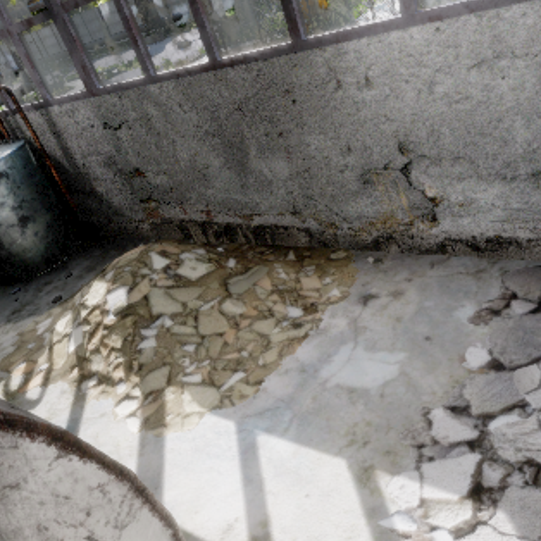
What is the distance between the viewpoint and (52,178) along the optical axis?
36.2ft

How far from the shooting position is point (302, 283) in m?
7.17

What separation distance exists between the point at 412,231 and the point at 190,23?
44.4 meters

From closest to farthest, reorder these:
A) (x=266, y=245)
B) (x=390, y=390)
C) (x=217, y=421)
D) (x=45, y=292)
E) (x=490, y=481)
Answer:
(x=490, y=481)
(x=390, y=390)
(x=217, y=421)
(x=266, y=245)
(x=45, y=292)

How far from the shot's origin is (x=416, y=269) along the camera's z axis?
264 inches

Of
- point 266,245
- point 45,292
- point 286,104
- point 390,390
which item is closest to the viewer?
point 390,390

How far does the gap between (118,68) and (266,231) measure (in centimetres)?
3104

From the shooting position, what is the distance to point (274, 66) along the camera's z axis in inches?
261

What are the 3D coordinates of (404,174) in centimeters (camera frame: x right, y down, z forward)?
(152, -107, 646)

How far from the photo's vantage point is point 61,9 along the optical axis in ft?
26.9

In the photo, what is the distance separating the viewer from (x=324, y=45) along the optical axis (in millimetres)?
6178

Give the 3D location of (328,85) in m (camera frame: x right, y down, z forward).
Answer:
(0.64, -2.04, 6.37)

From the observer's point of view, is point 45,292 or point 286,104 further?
point 45,292

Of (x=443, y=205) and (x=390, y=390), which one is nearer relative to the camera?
(x=390, y=390)

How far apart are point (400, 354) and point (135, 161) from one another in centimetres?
572

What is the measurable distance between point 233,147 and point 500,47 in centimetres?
366

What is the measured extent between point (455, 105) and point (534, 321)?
2.26 metres

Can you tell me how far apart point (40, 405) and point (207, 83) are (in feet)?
15.2

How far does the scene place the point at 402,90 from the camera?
5916 millimetres

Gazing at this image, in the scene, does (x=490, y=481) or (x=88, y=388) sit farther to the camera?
(x=88, y=388)

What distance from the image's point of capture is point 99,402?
6.43m

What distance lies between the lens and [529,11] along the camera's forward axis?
489 cm

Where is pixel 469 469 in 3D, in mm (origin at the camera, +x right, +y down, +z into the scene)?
(1529, 1544, 4165)
